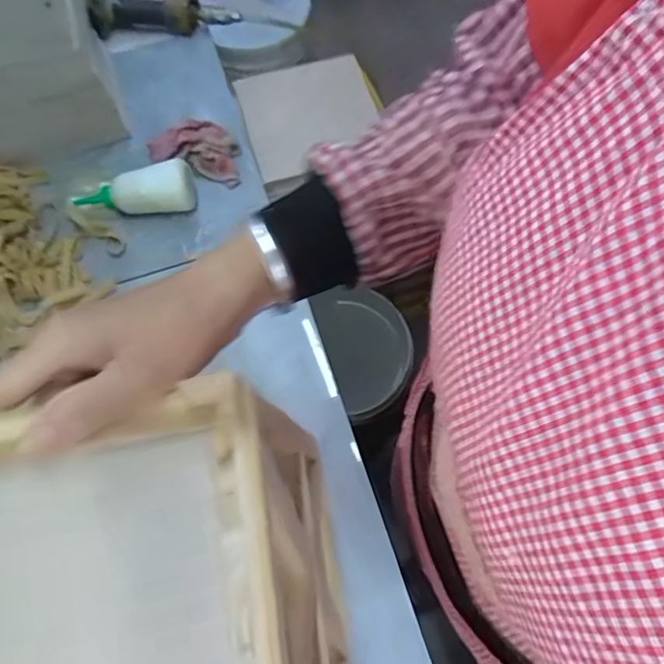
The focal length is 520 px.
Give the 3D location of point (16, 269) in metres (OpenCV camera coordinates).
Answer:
(-0.391, -0.078, 0.648)

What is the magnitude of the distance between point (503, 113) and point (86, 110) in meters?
0.629

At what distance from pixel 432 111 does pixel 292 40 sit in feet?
3.837

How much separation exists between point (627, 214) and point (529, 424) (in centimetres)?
6.5

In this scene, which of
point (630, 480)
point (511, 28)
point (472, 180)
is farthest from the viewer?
point (511, 28)

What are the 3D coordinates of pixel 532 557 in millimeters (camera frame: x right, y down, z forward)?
(66, 74, 171)

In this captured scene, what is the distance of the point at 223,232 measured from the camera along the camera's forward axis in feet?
2.350

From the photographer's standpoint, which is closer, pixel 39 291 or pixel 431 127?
pixel 431 127

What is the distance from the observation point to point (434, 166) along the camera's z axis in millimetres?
291

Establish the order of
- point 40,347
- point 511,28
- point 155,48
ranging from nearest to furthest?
point 40,347, point 511,28, point 155,48

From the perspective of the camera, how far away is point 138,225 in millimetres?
700

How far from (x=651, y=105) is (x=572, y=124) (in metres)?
0.023

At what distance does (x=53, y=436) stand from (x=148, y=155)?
59.2cm

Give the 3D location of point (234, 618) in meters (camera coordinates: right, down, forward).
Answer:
(-0.042, 0.123, 0.224)

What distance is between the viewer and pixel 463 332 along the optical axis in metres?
0.192

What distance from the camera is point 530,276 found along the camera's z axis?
0.167 metres

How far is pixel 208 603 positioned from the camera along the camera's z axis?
237 millimetres

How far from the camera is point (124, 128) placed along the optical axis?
29.47 inches

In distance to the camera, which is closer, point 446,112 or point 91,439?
point 91,439

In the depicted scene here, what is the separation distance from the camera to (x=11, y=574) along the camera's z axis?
0.240 meters

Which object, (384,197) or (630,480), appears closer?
(630,480)

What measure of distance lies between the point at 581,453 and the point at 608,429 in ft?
0.035

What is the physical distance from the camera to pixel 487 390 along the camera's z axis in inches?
7.03
